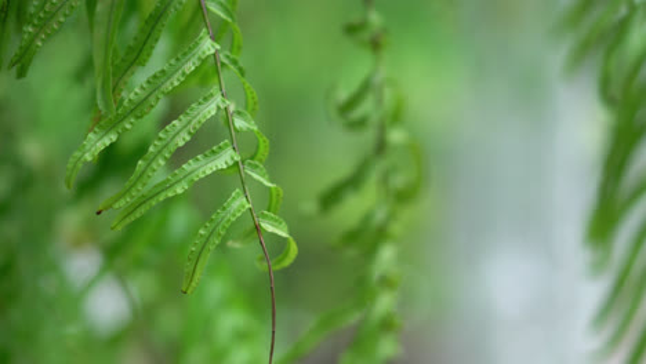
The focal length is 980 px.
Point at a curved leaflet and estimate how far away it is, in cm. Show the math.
Position in the image: (140, 104)
Opposite edges: (65, 177), (209, 39)
Span in the image = √((209 − 65)² + (177 − 39)²) = 199 px
True span ≈ 6.0 cm
Distance from the camera = focal length × true span / span in the image = 980 × 6.0 / 199 = 29.5 cm
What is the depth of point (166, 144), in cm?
29.4
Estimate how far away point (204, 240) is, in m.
0.29
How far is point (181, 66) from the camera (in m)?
0.30
